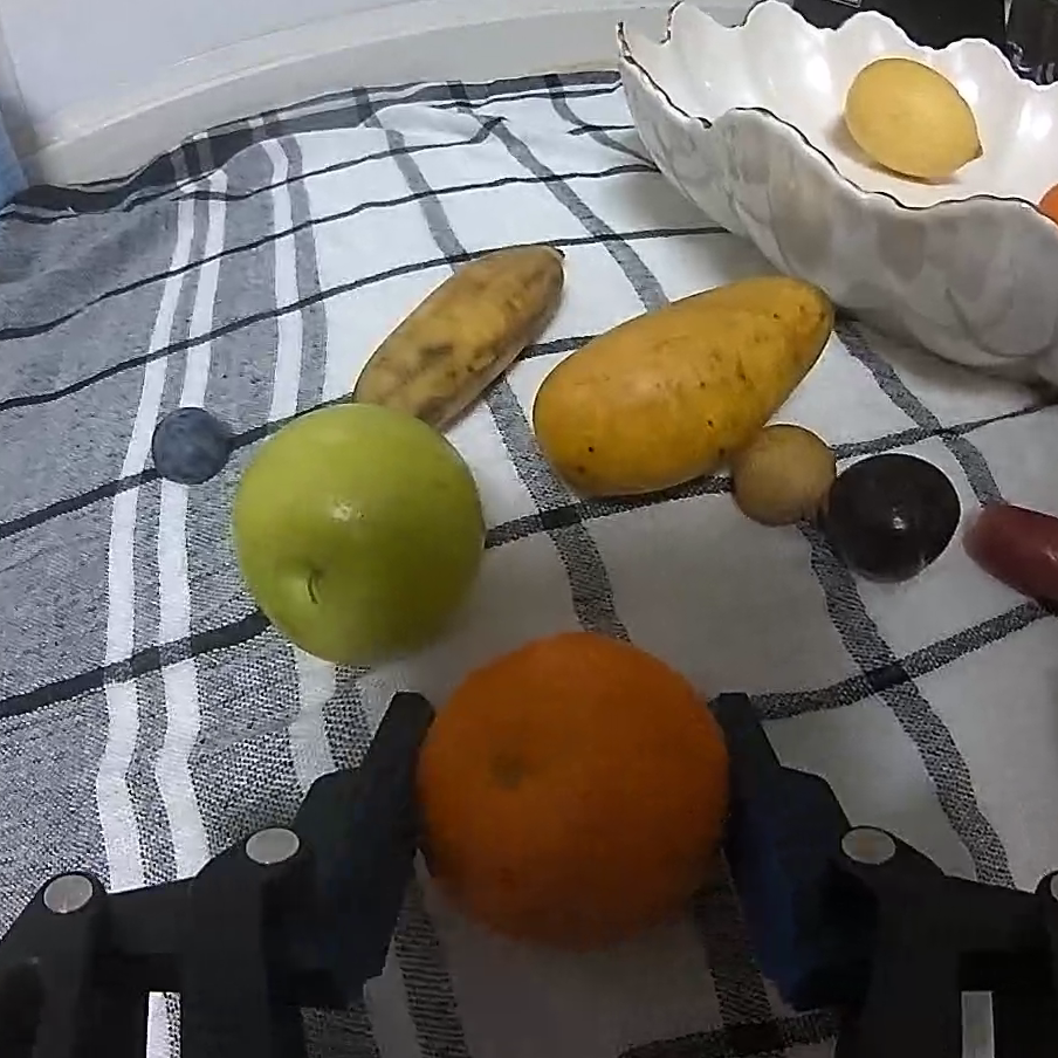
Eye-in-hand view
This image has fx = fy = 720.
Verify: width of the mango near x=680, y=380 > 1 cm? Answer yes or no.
Yes.
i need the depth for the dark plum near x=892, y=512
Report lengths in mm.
~139 mm.
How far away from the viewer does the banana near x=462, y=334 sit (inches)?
~6.8 in.
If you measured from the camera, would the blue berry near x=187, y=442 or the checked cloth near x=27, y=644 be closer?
The checked cloth.
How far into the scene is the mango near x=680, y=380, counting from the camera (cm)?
~14.0 cm.
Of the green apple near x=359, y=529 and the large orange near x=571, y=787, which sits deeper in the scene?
The green apple.
